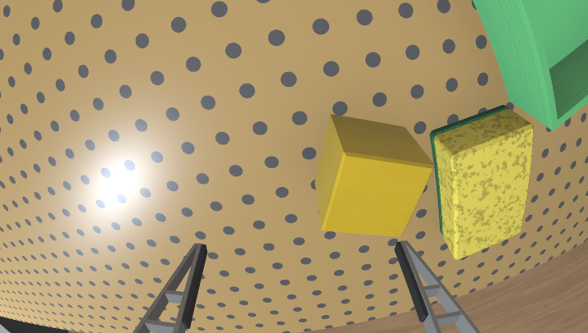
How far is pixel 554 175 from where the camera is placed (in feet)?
0.645

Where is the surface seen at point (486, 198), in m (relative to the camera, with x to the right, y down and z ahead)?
(0.121, 0.019, 0.162)

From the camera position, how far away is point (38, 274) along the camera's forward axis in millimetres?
261

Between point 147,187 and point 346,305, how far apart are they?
0.697ft

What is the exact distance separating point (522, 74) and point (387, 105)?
0.277ft

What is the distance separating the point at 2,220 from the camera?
0.215m

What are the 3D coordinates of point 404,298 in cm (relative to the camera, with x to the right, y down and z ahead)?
(11.4, 13.3, 27.1)

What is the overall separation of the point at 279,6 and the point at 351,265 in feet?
0.653

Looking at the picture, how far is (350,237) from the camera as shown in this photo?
0.723ft

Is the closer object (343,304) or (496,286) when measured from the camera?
(343,304)

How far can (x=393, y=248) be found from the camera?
229mm

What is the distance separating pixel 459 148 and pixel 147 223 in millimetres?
221

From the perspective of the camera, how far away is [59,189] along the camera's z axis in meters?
0.193

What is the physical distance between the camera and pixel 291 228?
0.214m

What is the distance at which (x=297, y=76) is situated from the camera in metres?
0.157

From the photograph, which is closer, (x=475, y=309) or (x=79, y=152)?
(x=79, y=152)
